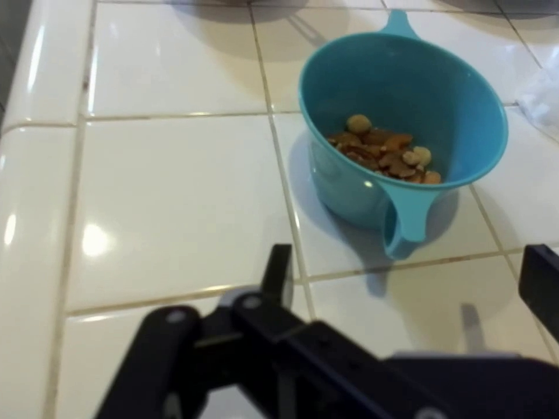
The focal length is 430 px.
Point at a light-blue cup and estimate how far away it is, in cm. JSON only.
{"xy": [381, 74], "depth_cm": 22.9}
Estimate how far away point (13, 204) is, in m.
0.197
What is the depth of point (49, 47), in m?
0.255
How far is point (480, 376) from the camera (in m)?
0.090
